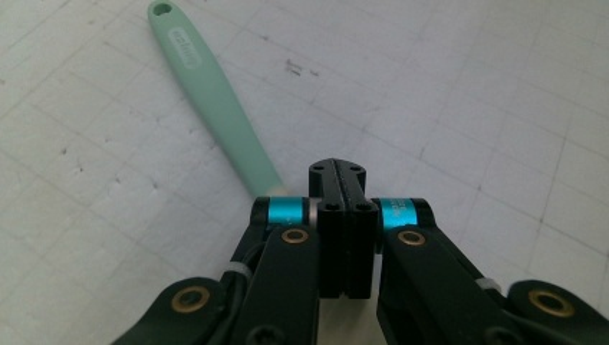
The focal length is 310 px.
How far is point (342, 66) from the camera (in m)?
0.14
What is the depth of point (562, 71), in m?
0.14
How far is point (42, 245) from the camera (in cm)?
10.5
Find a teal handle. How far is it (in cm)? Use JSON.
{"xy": [197, 71], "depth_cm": 13.0}
